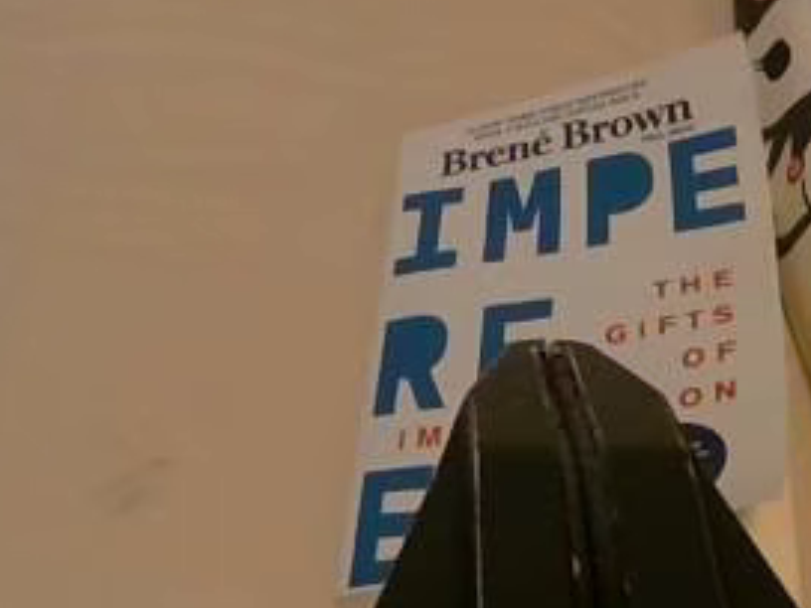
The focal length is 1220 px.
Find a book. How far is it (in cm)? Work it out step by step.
Location: (588, 287)
Edge pixels: (372, 357), (777, 265)
Size in the image = √((777 − 372)² + (357 − 265)²) = 415 px
Physical size ≈ 14.0 cm
Depth = focal length × physical size / size in the image = 1220 × 14.0 / 415 = 41.2 cm
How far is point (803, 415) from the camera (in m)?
0.402
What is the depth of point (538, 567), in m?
0.076
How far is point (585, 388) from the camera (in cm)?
9.5
